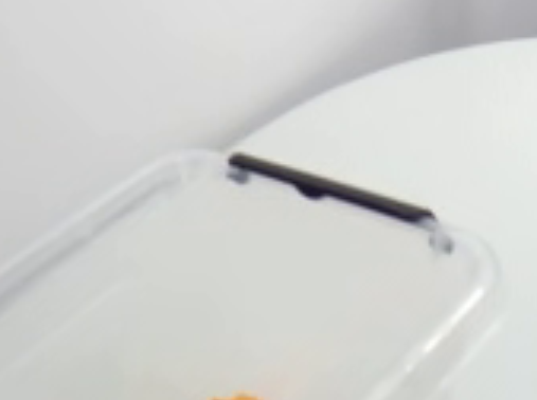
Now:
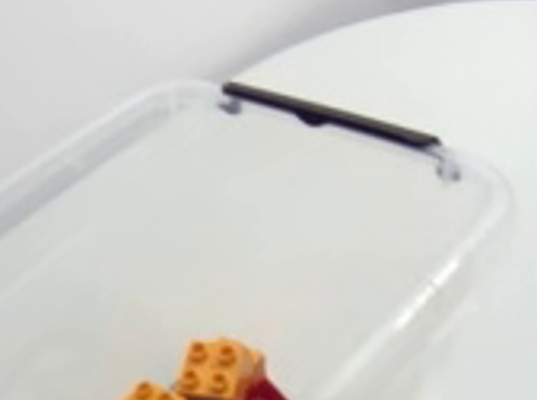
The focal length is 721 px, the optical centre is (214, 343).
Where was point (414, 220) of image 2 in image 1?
[411, 289]
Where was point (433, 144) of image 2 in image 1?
[426, 217]
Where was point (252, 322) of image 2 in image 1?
[269, 382]
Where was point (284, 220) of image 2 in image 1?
[293, 285]
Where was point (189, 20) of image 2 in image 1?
[217, 72]
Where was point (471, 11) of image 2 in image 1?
[500, 52]
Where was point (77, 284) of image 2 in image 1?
[94, 348]
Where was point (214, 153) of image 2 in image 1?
[221, 223]
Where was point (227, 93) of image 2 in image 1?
[232, 164]
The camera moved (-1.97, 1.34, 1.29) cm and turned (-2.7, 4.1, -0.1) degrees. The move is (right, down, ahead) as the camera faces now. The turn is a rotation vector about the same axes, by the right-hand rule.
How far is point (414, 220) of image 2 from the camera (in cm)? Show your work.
In image 1: (411, 289)
Lens distortion: too large to triangulate
Depth by eye ~ 27.6 cm
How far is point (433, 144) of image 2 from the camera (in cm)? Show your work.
In image 1: (426, 217)
Lens distortion: too large to triangulate
Depth by eye ~ 25.0 cm
